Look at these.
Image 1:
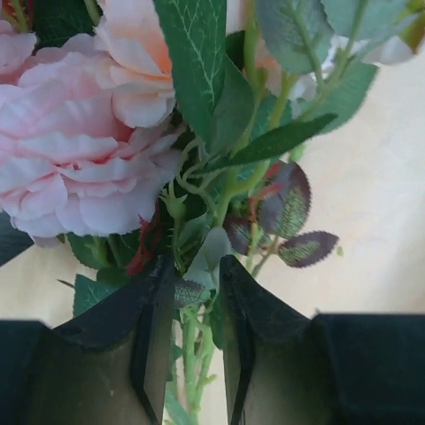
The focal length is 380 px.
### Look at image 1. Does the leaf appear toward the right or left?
right

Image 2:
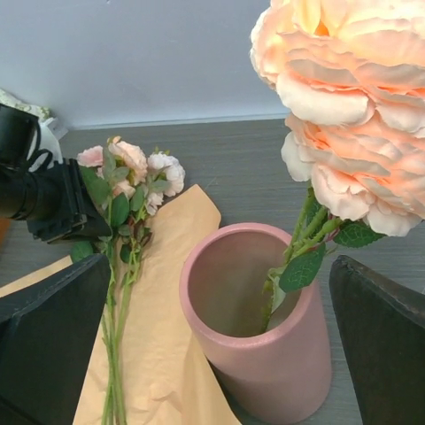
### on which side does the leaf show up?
right

